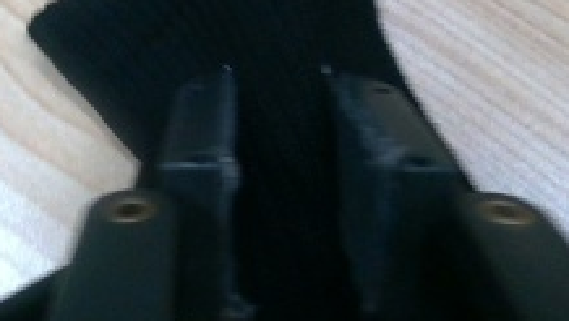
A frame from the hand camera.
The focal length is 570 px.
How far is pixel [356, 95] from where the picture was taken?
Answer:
9.2 centimeters
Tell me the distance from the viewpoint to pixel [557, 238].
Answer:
6.8 centimeters
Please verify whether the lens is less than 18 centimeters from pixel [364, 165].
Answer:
yep
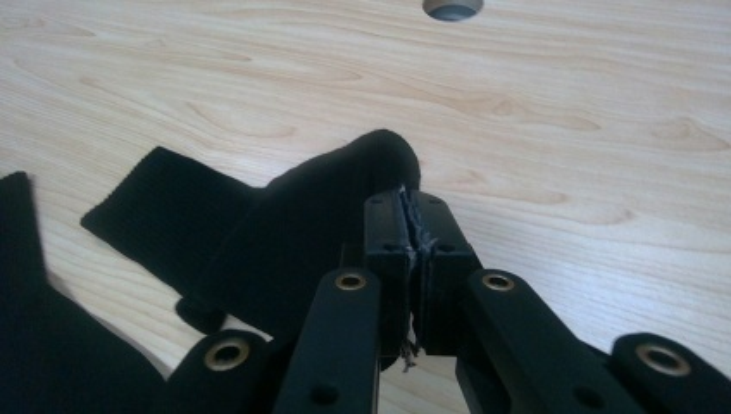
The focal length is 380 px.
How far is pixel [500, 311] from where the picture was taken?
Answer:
6.3 centimeters
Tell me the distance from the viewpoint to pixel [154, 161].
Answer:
25.5 centimeters
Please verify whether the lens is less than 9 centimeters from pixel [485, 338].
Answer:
yep
